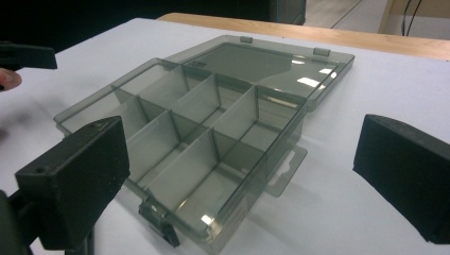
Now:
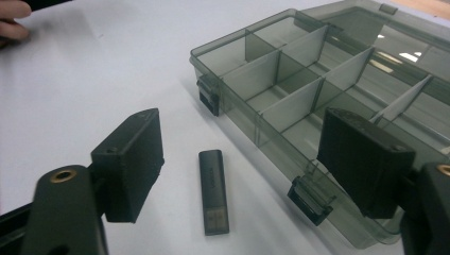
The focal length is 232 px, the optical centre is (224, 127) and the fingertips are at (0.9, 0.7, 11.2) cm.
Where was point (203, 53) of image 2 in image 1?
[69, 117]
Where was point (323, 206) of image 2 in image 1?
[160, 227]
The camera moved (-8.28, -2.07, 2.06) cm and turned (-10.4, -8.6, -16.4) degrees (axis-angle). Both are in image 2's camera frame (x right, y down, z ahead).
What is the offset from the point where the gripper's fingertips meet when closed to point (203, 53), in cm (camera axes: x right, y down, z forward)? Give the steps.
In image 1: (69, 117)
Lens distortion: small
Without the rotation = (69, 117) rotated by (10.4, 8.6, 16.4) degrees = (124, 40)
Parallax in x = 124 - 203 = -79 px
Pixels from centre = 124 - 224 = -100 px
Depth = (focal length × move right - pixels from centre × move ahead) / parallax = (232 × (-8.28) - (-100) × 2.06) / (-79) = (-1920.96 - (-206)) / (-79) = -1714.96 / (-79) = 21.7 cm
Right of the camera = (x - centre x) × depth / focal length = (203 - 224) × 21.7 / 232 = -2.0 cm
Down from the camera = (y - centre y) × depth / focal length = (53 - 127) × 21.7 / 232 = -6.9 cm
From the fingertips = (right, down, depth) - fingertips = (-2.0, -6.9, 21.7) - (0.9, 0.7, 11.2) = (-2.9, -7.6, 10.5) cm
Is that point where the fingertips would close? no
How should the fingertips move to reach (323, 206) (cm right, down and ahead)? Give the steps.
In image 1: (160, 227)
Lens distortion: small
Without the rotation = (160, 227) rotated by (10.4, 8.6, 16.4) degrees = (181, 163)
Parallax in x = 181 - 323 = -142 px
Pixels from centre = 181 - 224 = -43 px
Depth = (focal length × move right - pixels from centre × move ahead) / parallax = (232 × (-8.28) - (-43) × 2.06) / (-142) = (-1920.96 - (-88.58)) / (-142) = -1832.38 / (-142) = 12.9 cm
Right of the camera = (x - centre x) × depth / focal length = (323 - 224) × 12.9 / 232 = 5.5 cm
Down from the camera = (y - centre y) × depth / focal length = (206 - 127) × 12.9 / 232 = 4.4 cm
From the fingertips = (right, down, depth) - fingertips = (5.5, 4.4, 12.9) - (0.9, 0.7, 11.2) = (4.6, 3.7, 1.7) cm
Is that point where the fingertips would close? no
